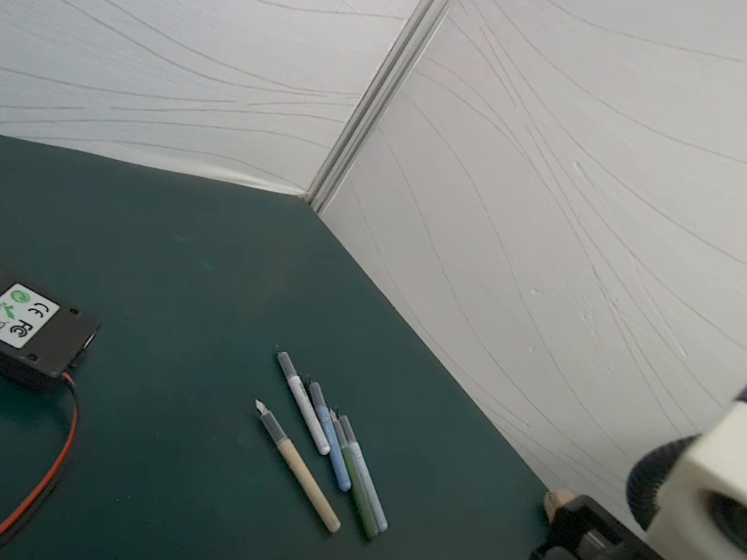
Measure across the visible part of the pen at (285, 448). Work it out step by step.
Physical size: about 12.2 cm
Edge pixels: (257, 401), (336, 530)
Apparent size = sqrt((336 - 257)^2 + (530 - 401)^2) = 151 px
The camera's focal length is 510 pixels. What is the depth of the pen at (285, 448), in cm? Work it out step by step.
Depth = focal length * physical size / apparent size = 510 * 12.2 / 151 = 41.2 cm
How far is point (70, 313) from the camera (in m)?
0.366
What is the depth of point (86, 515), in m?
0.301
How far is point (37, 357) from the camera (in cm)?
32.5
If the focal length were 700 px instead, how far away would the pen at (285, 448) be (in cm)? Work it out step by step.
Depth = focal length * physical size / apparent size = 700 * 12.2 / 151 = 56.6 cm
